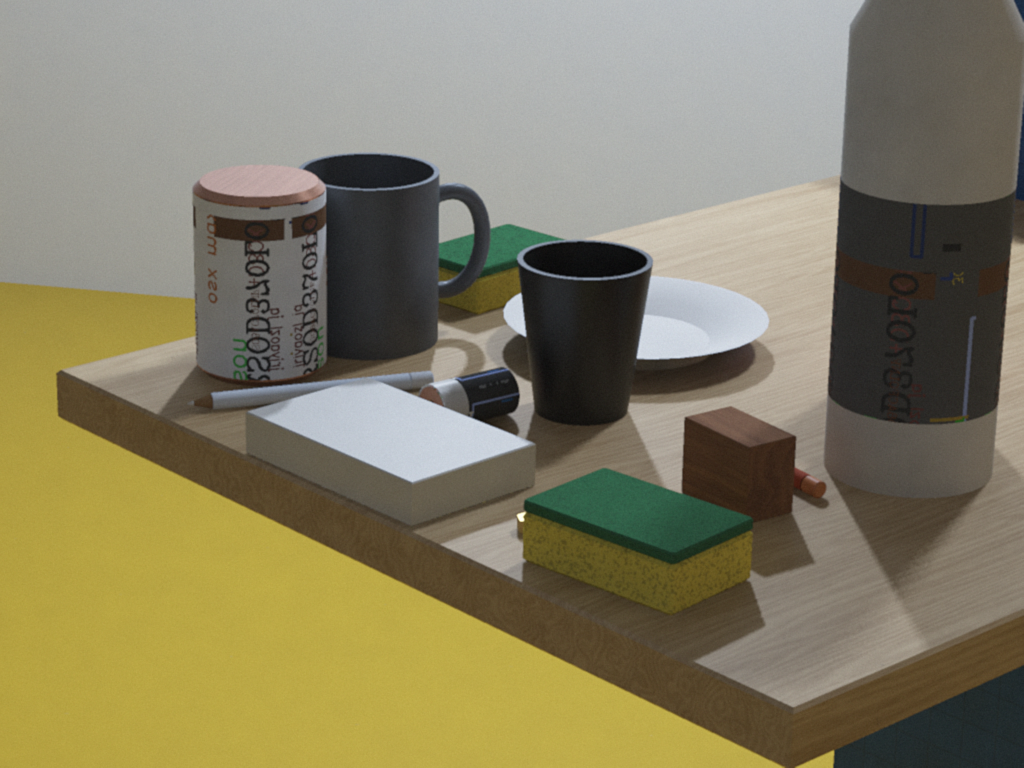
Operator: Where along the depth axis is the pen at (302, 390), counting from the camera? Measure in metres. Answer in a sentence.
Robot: Its depth is about 1.52 m.
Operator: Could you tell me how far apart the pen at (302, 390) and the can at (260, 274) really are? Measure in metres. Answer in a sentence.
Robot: That's roughly 0.07 m.
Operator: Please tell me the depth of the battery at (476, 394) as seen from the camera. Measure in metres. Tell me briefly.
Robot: Close to 1.48 m.
